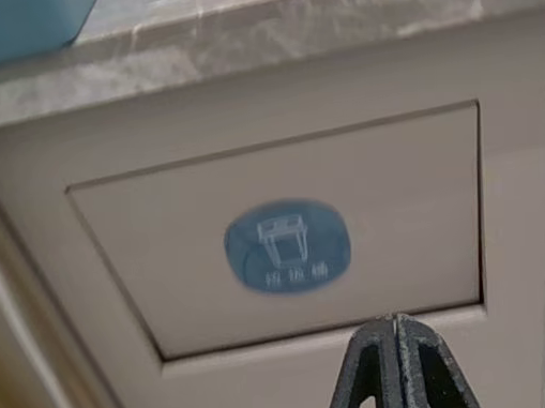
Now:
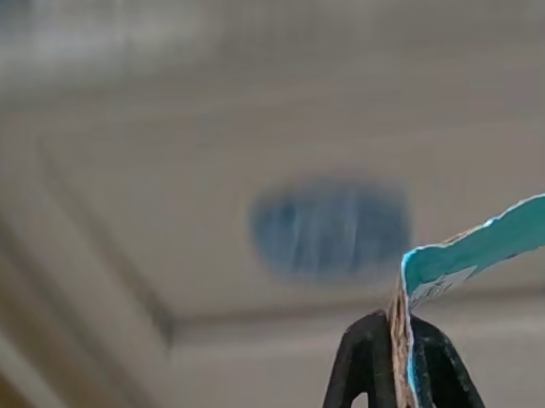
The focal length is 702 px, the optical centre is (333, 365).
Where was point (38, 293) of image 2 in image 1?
[53, 312]
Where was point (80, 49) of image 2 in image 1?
[106, 80]
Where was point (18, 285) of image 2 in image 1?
[39, 301]
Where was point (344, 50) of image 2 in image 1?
[284, 89]
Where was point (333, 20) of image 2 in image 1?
[273, 53]
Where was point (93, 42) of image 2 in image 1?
[115, 74]
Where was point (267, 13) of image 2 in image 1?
[229, 49]
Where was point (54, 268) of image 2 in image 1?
[68, 289]
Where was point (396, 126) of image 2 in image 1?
[326, 148]
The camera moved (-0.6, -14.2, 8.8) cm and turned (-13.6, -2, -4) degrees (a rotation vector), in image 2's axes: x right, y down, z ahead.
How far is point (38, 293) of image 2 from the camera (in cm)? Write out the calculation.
In image 1: (53, 312)
Lens distortion: small
With the camera's turn undone = (53, 312) rotated by (13.6, 2, 4) degrees = (78, 120)
Disparity in y = 120 - 293 = -173 px
Pixels from centre = 120 - 365 = -245 px
Depth = (focal length * move down - pixels from centre * move ahead) / disparity = (702 * (-14.2) - (-245) * 8.8) / (-173) = (-9968.4 - (-2156)) / (-173) = -7812.4 / (-173) = 45.2 cm
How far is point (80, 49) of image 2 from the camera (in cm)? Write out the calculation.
In image 1: (106, 80)
Lens distortion: small
With the camera's turn undone = (106, 80) rotated by (13.6, 2, 4) degrees = (132, -152)
Disparity in y = -152 - 49 = -201 px
Pixels from centre = -152 - 365 = -517 px
Depth = (focal length * move down - pixels from centre * move ahead) / disparity = (702 * (-14.2) - (-517) * 8.8) / (-201) = (-9968.4 - (-4549.6)) / (-201) = -5418.8 / (-201) = 27.0 cm
